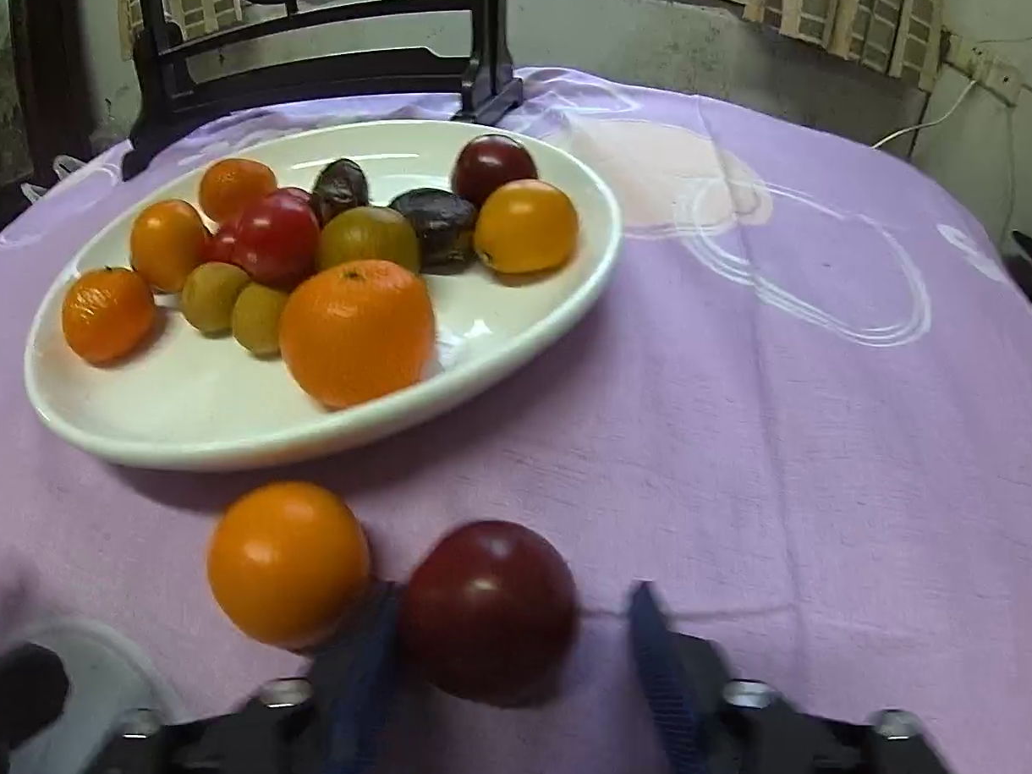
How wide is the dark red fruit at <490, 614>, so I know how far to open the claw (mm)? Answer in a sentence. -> The breadth of the dark red fruit at <490, 614> is about 35 millimetres.
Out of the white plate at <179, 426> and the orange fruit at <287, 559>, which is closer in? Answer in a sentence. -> Between the orange fruit at <287, 559> and the white plate at <179, 426>, the nearer to the camera turns out to be the orange fruit.
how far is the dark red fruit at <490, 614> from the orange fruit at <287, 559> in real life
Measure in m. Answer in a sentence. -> Going straight from the orange fruit at <287, 559> to the dark red fruit at <490, 614> covers 0.044 metres.
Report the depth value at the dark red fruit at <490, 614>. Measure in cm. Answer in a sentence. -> From the viewpoint of this photo, the dark red fruit at <490, 614> is 9.3 centimetres away.
